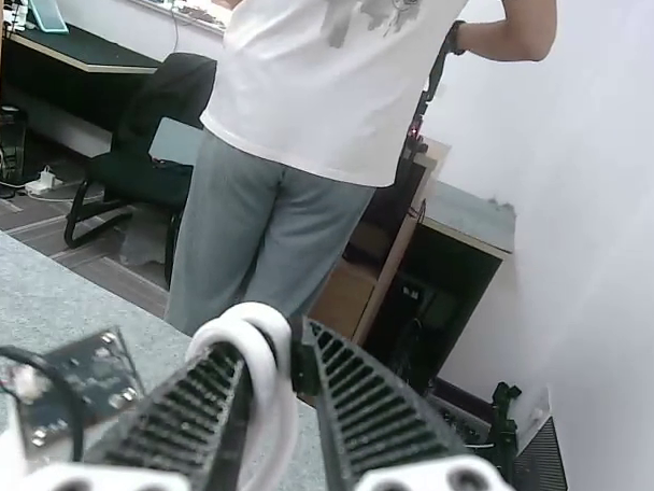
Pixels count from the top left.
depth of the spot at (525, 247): 1.49 m
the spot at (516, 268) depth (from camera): 1.51 m
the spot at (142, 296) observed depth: 1.66 m
